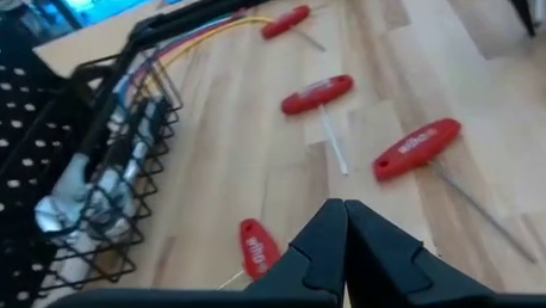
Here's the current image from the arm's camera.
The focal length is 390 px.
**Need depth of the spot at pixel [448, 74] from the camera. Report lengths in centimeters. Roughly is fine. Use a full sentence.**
In camera coordinates, the spot at pixel [448, 74] has a depth of 34 centimetres.

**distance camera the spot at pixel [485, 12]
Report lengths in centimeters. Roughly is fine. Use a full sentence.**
From the look of it, the spot at pixel [485, 12] is 38 centimetres from the camera.

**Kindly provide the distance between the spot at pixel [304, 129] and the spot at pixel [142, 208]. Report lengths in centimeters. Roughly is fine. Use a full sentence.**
The spot at pixel [304, 129] and the spot at pixel [142, 208] are 17 centimetres apart.

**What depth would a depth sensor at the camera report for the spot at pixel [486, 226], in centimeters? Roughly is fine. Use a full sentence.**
Seen from the camera, the spot at pixel [486, 226] lies at a depth of 23 centimetres.

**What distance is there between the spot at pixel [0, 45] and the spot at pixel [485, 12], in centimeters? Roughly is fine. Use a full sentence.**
The distance separating the spot at pixel [0, 45] and the spot at pixel [485, 12] is roughly 47 centimetres.

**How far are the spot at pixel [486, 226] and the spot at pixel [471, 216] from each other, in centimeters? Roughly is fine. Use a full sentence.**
The direct distance between the spot at pixel [486, 226] and the spot at pixel [471, 216] works out to 1 centimetre.

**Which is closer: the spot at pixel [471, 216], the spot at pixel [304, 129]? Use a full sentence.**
Comparing the spot at pixel [471, 216] and the spot at pixel [304, 129], the smaller distance from the camera belongs to the spot at pixel [471, 216].

